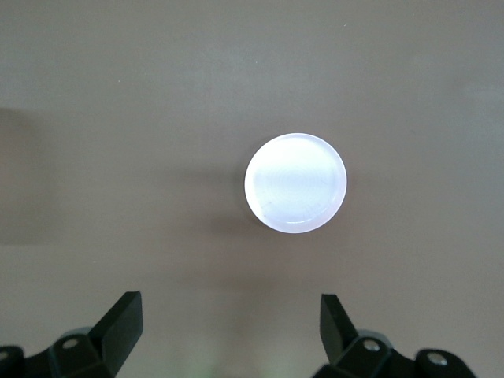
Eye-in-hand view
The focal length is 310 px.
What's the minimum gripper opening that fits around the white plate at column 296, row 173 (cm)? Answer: Maybe 18 centimetres.
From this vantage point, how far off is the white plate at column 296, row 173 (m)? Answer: 0.56 metres, roughly.
